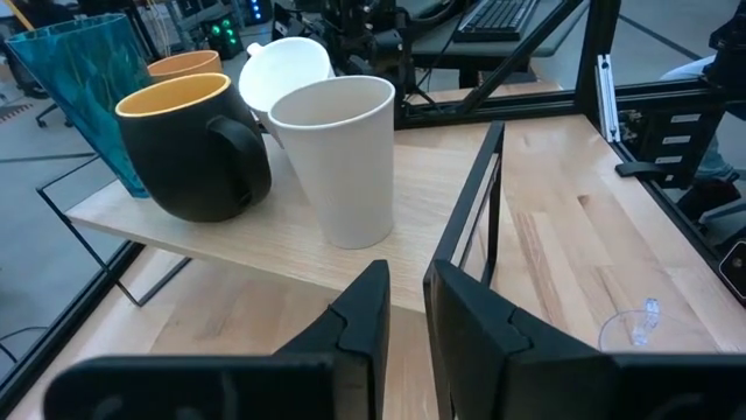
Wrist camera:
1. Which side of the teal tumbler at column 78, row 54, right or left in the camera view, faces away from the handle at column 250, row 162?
left
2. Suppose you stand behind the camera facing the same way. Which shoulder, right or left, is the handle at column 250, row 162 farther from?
right
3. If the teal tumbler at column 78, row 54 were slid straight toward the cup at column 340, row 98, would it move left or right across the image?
right
